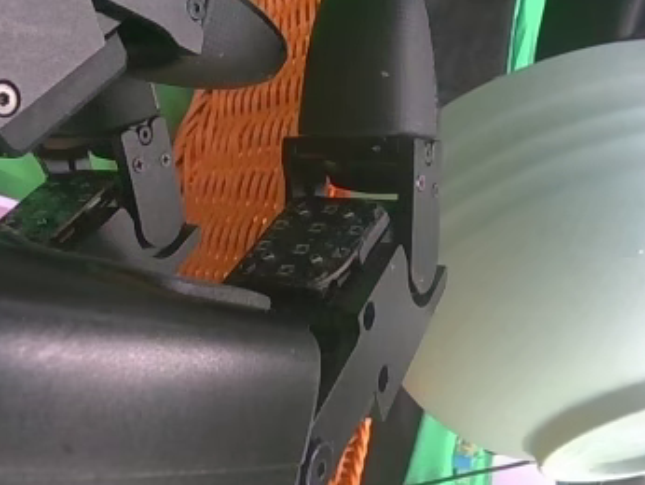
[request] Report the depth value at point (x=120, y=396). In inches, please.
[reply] About 3.0 in.
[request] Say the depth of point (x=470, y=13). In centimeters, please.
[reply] Point (x=470, y=13) sits about 103.3 cm away.
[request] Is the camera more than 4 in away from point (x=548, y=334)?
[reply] yes
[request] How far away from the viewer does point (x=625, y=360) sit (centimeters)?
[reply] It's roughly 22.2 cm from the lens.
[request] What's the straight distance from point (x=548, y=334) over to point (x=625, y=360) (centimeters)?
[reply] My estimate is 2.4 cm.
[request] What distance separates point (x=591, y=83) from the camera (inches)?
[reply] Close to 8.8 in.
